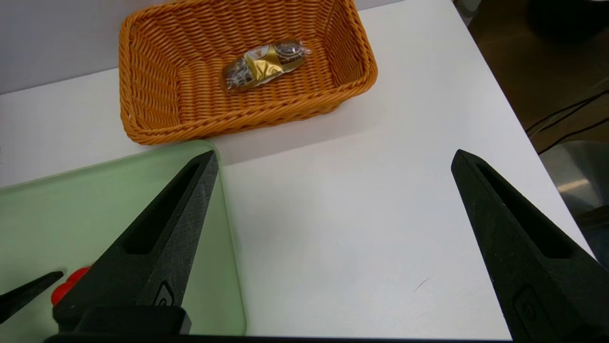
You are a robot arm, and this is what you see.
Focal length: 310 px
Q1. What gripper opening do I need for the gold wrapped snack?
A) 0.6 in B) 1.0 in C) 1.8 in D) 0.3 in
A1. C

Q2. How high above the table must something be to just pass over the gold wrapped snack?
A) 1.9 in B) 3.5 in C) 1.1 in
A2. A

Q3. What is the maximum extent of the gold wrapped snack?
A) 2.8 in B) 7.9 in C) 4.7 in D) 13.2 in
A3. C

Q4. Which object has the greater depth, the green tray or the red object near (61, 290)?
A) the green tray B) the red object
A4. A

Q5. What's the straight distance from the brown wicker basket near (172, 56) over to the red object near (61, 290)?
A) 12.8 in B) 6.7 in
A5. A

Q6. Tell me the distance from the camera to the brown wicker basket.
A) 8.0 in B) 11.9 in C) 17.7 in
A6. C

